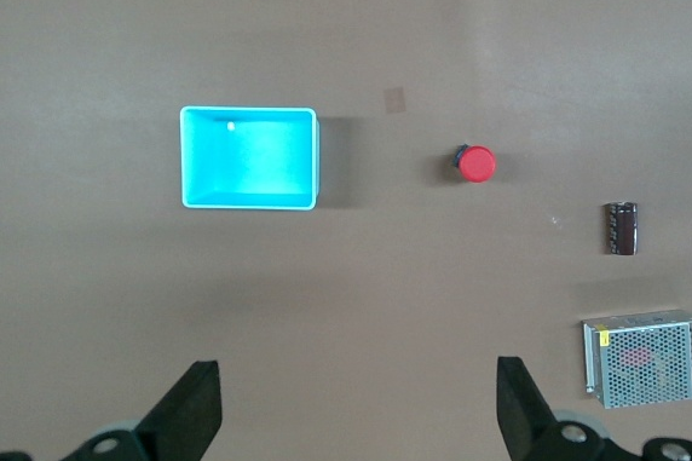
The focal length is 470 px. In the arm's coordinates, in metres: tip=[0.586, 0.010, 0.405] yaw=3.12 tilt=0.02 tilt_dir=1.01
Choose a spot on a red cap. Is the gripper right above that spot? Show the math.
Red cap: at (477, 163)
Going straight down, the gripper lands at: (386, 208)
Gap right in the image ≈ 0.098 m
Gap up in the image ≈ 0.056 m
Image right, in the arm's axes = (cos(yaw), sin(yaw)) = (cos(3.12), sin(3.12)) = (-1.000, 0.022)
Image up, in the arm's axes = (-sin(yaw), cos(yaw)) = (-0.022, -1.000)
Move = gap right * image right + gap up * image up = 0.098 * (-1.000, 0.022) + 0.056 * (-0.022, -1.000) = (-0.099, -0.054) m
New position = tip + move = (0.586, 0.010) + (-0.099, -0.054) = (0.487, -0.044) m
Distance to move = sqrt((-0.099)^2 + (-0.054)^2) = 0.113 m
Lined up (within 0.02 m)? 0.113 >= 0.02, so no
